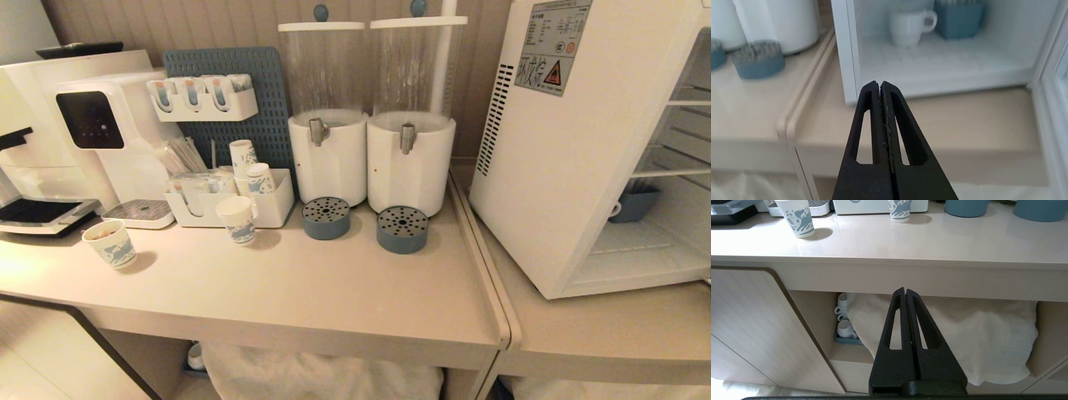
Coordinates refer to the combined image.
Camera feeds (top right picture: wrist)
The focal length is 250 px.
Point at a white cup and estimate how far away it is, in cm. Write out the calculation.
Position in the image: (909, 26)
Edge pixels: (890, 29), (934, 27)
Apparent size = √((934 − 890)² + (29 − 27)²) = 44 px
True size ≈ 9.1 cm
Distance from the camera = focal length × true size ÷ apparent size = 250 × 9.1 ÷ 44 = 51.7 cm
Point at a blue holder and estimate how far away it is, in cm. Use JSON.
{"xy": [959, 19], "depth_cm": 52.0}
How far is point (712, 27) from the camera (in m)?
0.681
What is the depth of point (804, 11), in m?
0.639
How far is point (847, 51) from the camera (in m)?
0.394
